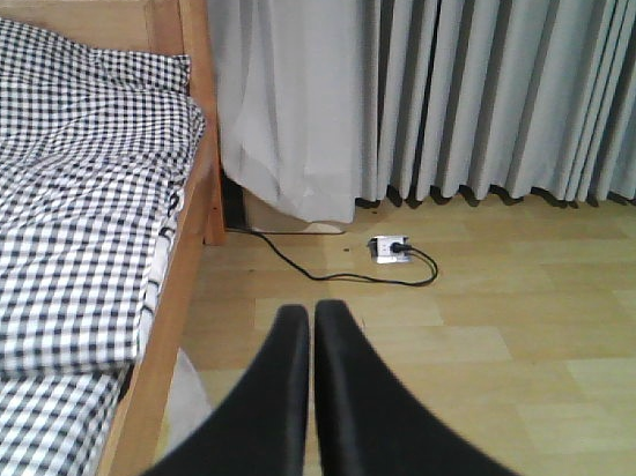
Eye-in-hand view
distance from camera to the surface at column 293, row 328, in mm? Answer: Approx. 106 mm.
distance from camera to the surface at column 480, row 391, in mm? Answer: Approx. 1341 mm.
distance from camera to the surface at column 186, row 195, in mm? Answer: Approx. 1185 mm.
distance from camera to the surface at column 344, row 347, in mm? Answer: Approx. 98 mm.
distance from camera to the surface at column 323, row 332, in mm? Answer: Approx. 104 mm.
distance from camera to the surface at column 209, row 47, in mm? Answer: Approx. 1474 mm.
